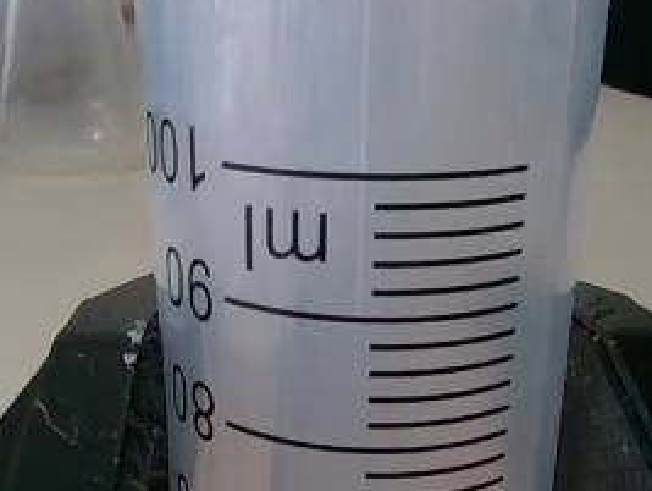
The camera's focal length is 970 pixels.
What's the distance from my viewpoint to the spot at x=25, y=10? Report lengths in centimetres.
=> 37.8
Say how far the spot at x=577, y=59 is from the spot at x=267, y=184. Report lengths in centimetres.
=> 2.5
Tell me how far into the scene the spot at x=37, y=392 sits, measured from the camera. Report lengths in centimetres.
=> 7.1
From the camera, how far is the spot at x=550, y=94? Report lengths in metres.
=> 0.071
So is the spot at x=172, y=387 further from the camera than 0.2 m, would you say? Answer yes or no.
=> no
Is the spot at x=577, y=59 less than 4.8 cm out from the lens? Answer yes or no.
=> no
